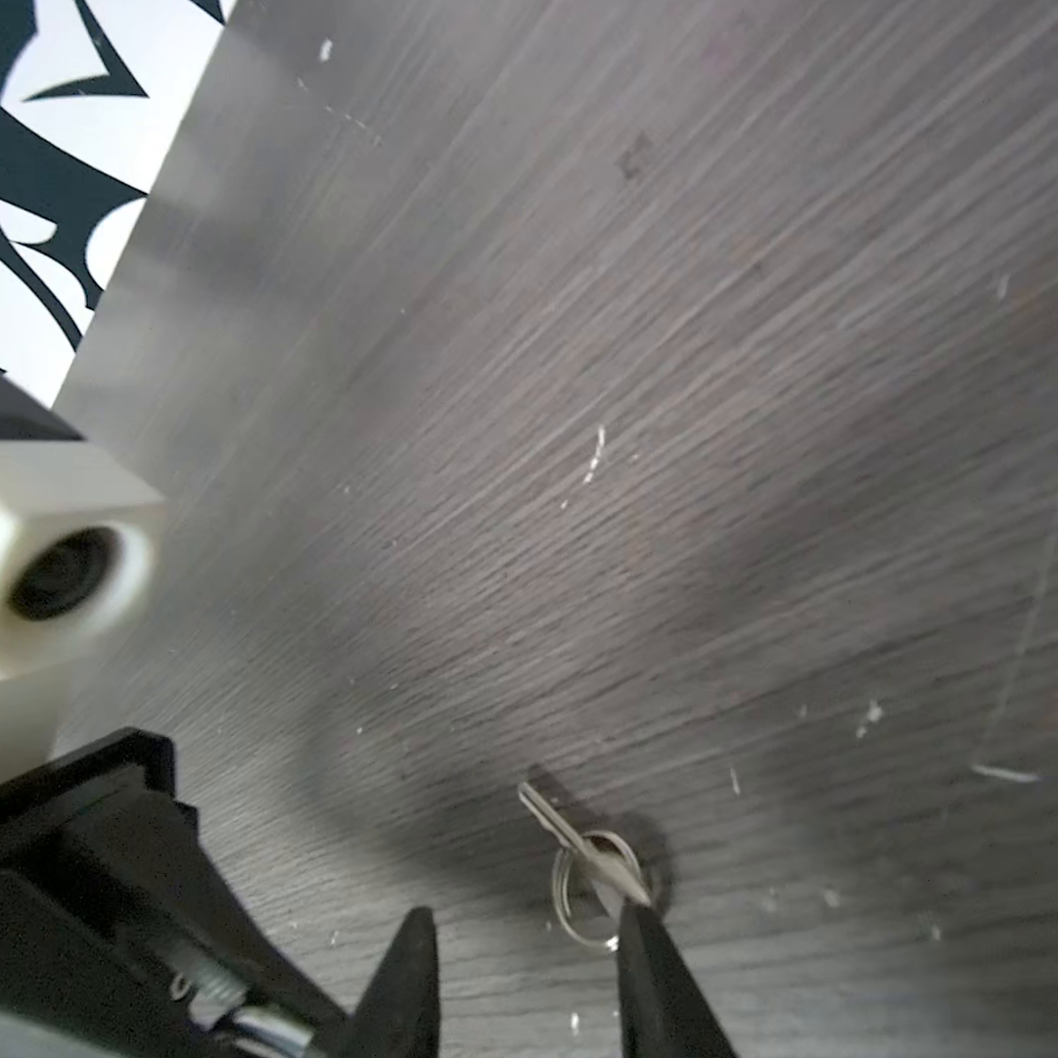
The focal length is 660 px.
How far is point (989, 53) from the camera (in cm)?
10.0
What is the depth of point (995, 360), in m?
0.10
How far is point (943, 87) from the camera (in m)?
0.10
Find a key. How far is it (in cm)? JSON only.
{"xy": [603, 864], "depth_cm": 13.4}
